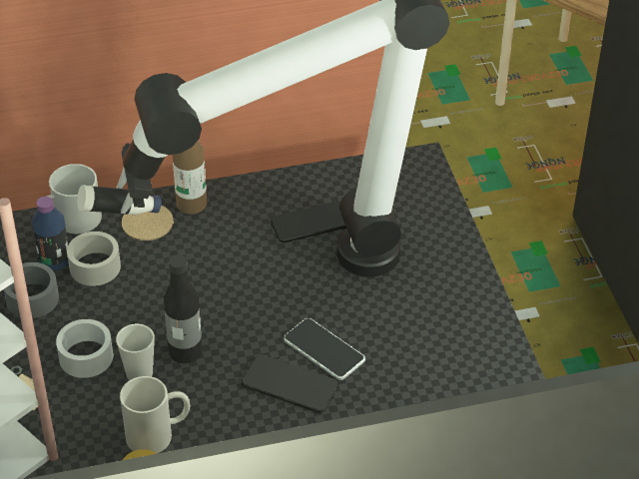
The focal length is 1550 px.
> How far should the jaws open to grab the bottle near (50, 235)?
6 cm
